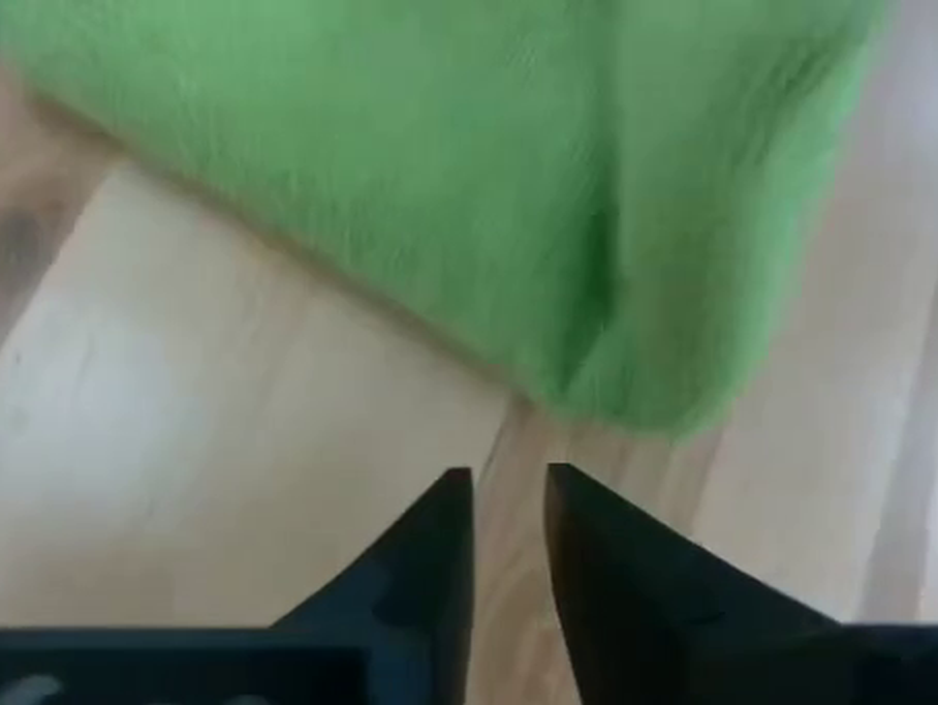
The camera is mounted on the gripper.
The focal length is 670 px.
Which side of the fingers is the green cloth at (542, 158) on, and how far over (centimeters)? Just the number. Positive means right. +1.1
How far must the jaws travel forward to reach the level of the green cloth (centimeters)? Just the number. 5.6
How far do you have to raise or lower the gripper, in its own frame, to point straight at the green cloth (centimeters)? Just the number. Use signs: + is down. -5.1
